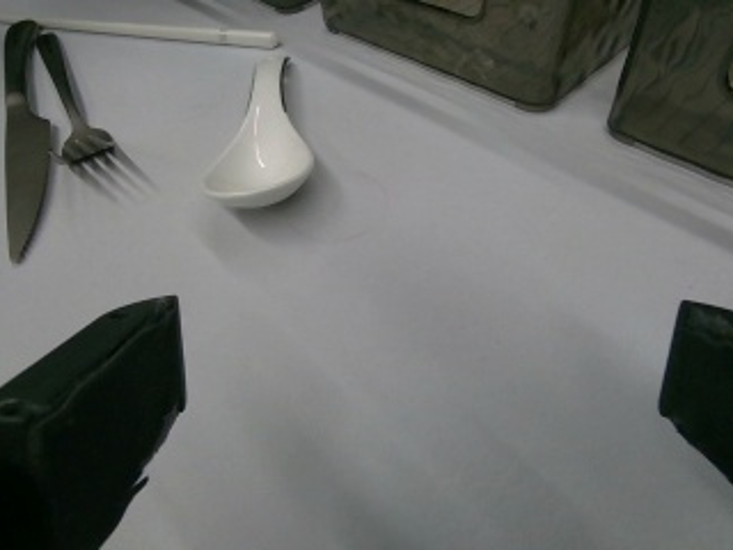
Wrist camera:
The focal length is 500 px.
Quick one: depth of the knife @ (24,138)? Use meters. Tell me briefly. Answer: Looks like 0.243 meters.
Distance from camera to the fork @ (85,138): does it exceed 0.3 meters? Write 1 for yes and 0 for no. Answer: 0
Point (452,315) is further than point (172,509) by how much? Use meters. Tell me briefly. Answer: Approximately 0.026 meters.
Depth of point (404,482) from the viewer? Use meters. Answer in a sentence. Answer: The depth is 0.125 meters.
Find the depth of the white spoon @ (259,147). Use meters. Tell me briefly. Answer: About 0.207 meters from the camera.
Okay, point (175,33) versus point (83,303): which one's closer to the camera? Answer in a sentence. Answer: Point (83,303) is nearer.
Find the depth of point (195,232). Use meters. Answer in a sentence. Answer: It's roughly 0.190 meters from the lens.
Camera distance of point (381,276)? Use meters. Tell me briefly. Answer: Looks like 0.166 meters.
